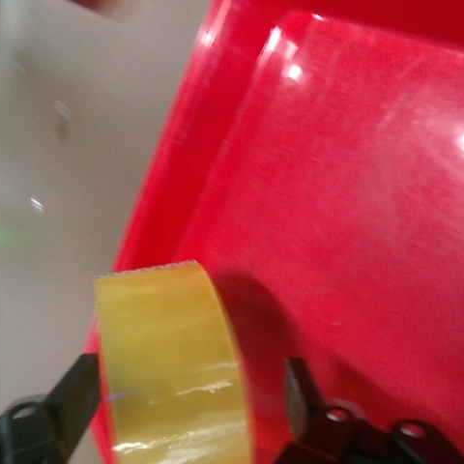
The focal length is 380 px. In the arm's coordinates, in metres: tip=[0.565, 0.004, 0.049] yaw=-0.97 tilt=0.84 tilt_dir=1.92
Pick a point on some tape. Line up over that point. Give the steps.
Tape: at (170, 367)
Spot straight below the gripper: (268, 350)
Gap right in the picture ≈ 0.024 m, after correcting for the viewing angle (in raw pixels, the point is left of the landing spot)
Gap up in the picture ≈ 0.012 m, after correcting for the viewing angle (in raw pixels, the point is below the landing spot)
Picture right, in the arm's axes = (cos(yaw), sin(yaw)) = (cos(-0.97), sin(-0.97)) = (0.565, -0.825)
Picture up, in the arm's axes = (-sin(yaw), cos(yaw)) = (0.825, 0.565)
Move = gap right × picture right + gap up × picture up = 0.024 × (0.565, -0.825) + 0.012 × (0.825, 0.565) = (0.023, -0.013) m
Target = tip + move = (0.565, 0.004) + (0.023, -0.013) = (0.588, -0.009) m
Length of the move = √(0.023² + (-0.013)²) = 0.026 m
Lined up before moving (within 0.02 m)? 0.026 ≥ 0.02, so no
